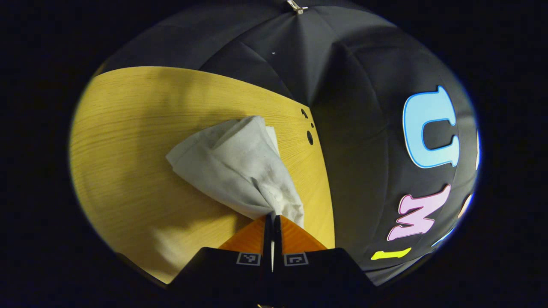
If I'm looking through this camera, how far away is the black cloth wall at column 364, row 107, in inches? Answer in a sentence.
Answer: The black cloth wall at column 364, row 107 sits 14.6 in from the camera.
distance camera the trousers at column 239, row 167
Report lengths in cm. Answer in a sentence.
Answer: The camera is separated from the trousers at column 239, row 167 by 14.8 cm.
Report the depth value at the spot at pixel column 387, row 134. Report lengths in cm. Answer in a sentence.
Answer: Seen from the camera, the spot at pixel column 387, row 134 lies at a depth of 33.4 cm.
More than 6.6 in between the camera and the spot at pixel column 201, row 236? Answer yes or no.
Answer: no
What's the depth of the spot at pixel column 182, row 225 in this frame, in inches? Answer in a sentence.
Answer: The spot at pixel column 182, row 225 is at a depth of 3.7 in.
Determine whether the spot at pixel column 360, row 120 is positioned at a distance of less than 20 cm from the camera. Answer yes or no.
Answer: no
